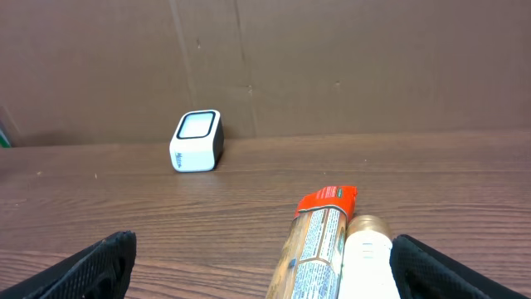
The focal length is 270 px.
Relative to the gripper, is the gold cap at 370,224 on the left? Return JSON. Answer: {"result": false}
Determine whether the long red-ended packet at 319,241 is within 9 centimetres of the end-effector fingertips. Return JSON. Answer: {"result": false}
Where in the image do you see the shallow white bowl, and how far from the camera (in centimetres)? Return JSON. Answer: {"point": null, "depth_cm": null}
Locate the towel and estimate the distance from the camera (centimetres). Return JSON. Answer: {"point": null, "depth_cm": null}
